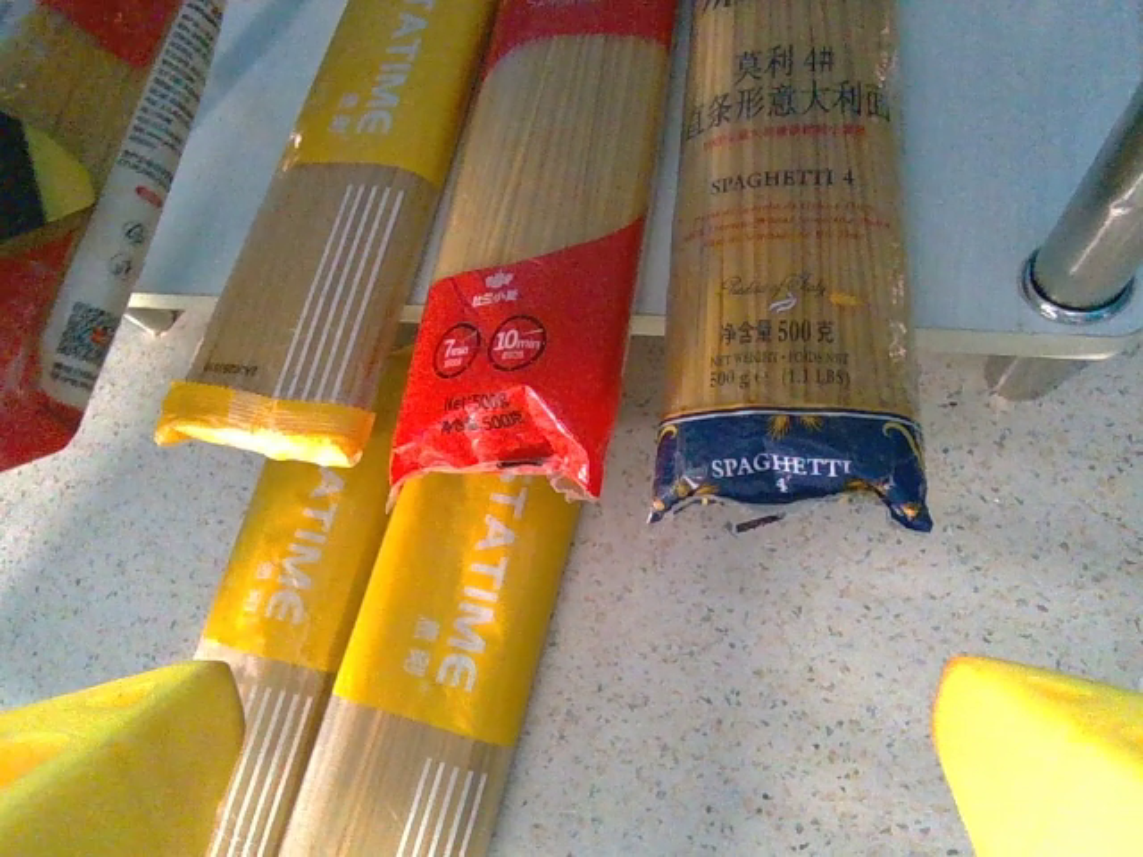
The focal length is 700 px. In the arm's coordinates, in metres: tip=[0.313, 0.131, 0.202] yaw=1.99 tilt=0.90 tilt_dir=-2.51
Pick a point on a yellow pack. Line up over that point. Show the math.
Yellow pack: at (322, 232)
Spot straight below the gripper: (716, 724)
Offset right in the image ≈ -0.135 m
Offset up in the image ≈ 0.187 m
Image right, in the arm's axes = (cos(yaw), sin(yaw)) = (cos(1.99), sin(1.99)) = (-0.407, 0.913)
Image up, in the arm's axes = (-sin(yaw), cos(yaw)) = (-0.913, -0.407)
Move = offset right * image right + offset up * image up = -0.135 * (-0.407, 0.913) + 0.187 * (-0.913, -0.407) = (-0.116, -0.199) m
Goal = tip + move = (0.313, 0.131) + (-0.116, -0.199) = (0.197, -0.068) m
Distance to move = sqrt((-0.116)^2 + (-0.199)^2) = 0.230 m
Already lined up (within 0.02 m)? 0.230 >= 0.02, so no
